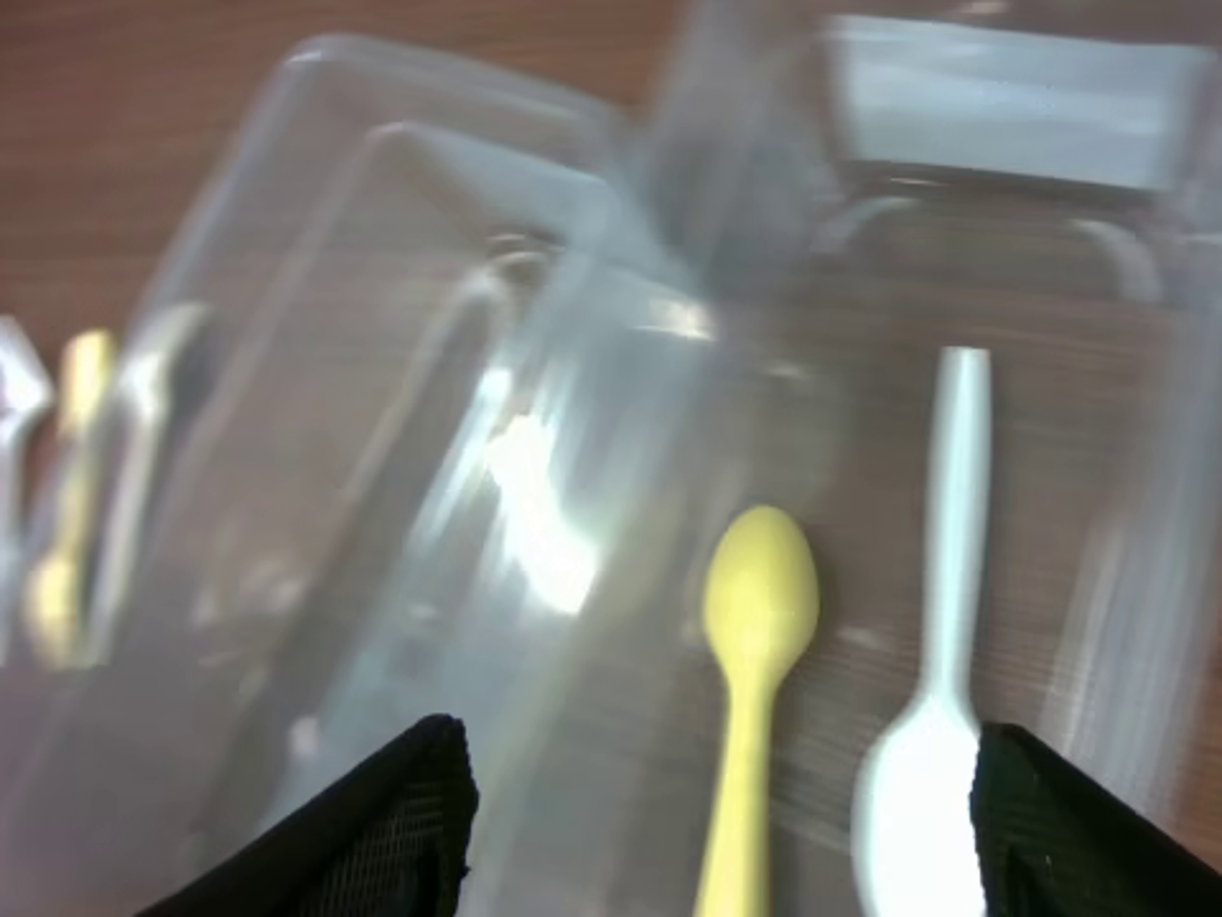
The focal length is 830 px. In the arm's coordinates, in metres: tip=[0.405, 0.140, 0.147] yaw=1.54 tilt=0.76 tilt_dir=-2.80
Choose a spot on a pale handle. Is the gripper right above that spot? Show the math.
Pale handle: at (958, 497)
Going straight down, the gripper lands at: (895, 713)
Offset right in the image ≈ 0.021 m
Offset up in the image ≈ 0.061 m
Image right, in the arm's axes = (cos(yaw), sin(yaw)) = (cos(1.54), sin(1.54)) = (0.031, 1.000)
Image up, in the arm's axes = (-sin(yaw), cos(yaw)) = (-1.000, 0.031)
Move = offset right × image right + offset up × image up = 0.021 × (0.031, 1.000) + 0.061 × (-1.000, 0.031) = (-0.060, 0.023) m
New position = tip + move = (0.405, 0.140) + (-0.060, 0.023) = (0.345, 0.163) m
Distance to move = √((-0.060)² + 0.023²) = 0.064 m
Lined up (within 0.02 m)? 0.064 ≥ 0.02, so no
